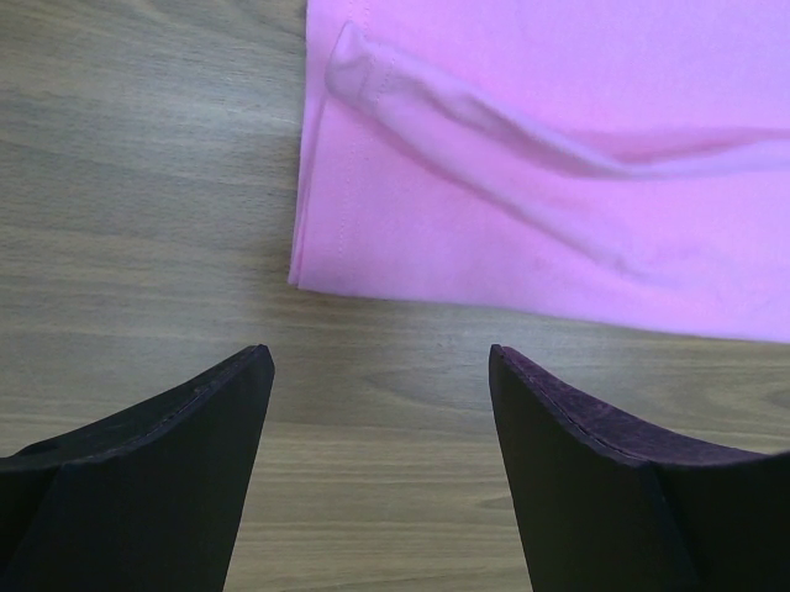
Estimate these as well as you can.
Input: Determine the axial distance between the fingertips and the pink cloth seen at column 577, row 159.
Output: About 94 mm along the axis.
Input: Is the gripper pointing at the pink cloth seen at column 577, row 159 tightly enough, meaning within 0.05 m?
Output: No.
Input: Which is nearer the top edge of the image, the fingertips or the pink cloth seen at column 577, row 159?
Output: The pink cloth seen at column 577, row 159 is closer to the top edge than the fingertips.
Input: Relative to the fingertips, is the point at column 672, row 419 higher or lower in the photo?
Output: In the photo, the point at column 672, row 419 appears lower than the fingertips.
